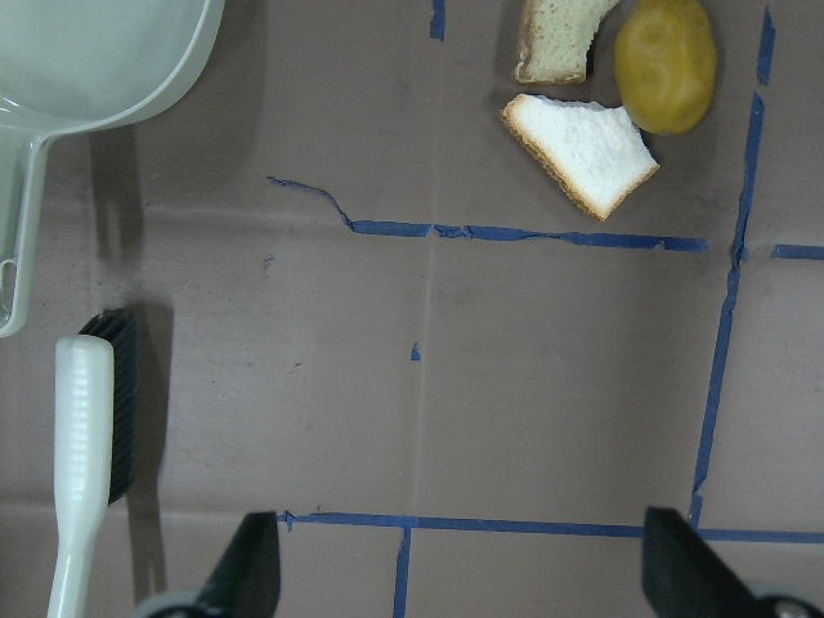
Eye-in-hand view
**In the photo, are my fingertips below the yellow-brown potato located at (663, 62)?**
yes

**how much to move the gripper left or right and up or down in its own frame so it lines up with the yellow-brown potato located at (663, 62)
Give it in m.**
0.148 m to the right / 0.191 m up

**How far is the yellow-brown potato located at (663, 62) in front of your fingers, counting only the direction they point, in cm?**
25.0 cm

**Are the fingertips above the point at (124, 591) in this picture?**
yes

